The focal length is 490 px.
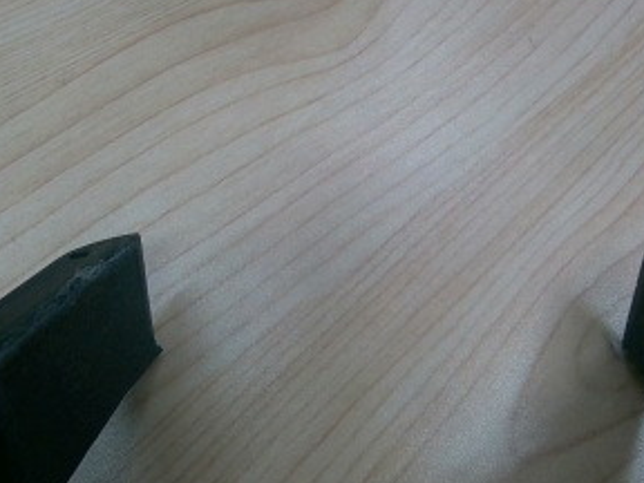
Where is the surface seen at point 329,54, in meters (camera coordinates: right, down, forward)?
(0.002, -0.049, 0.126)

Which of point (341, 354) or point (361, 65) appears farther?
point (361, 65)

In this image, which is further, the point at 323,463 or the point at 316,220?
the point at 316,220

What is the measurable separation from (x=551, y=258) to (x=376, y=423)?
0.050m

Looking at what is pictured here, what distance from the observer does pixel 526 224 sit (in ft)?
0.341

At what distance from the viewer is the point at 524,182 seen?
108mm

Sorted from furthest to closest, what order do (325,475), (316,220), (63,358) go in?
(316,220) > (325,475) > (63,358)

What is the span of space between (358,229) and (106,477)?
6.7 cm

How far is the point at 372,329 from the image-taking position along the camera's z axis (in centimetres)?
9.6

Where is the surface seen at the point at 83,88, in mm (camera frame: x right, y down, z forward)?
(-60, -39, 124)

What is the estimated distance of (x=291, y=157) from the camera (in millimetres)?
114

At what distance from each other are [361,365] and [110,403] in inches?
1.73

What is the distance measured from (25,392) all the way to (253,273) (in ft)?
0.165

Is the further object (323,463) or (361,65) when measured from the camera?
(361,65)

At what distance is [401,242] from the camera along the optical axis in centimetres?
10.4

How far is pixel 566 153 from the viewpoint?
11.1 centimetres

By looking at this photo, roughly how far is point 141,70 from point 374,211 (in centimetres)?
7.1

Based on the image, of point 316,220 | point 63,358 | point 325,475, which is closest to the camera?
point 63,358

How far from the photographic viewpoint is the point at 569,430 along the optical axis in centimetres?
8.6

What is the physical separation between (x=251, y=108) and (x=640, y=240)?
9.4 centimetres

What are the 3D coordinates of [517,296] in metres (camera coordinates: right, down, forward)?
(0.040, 0.011, 0.097)

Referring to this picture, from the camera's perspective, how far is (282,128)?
0.384 feet

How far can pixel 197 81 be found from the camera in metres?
0.124
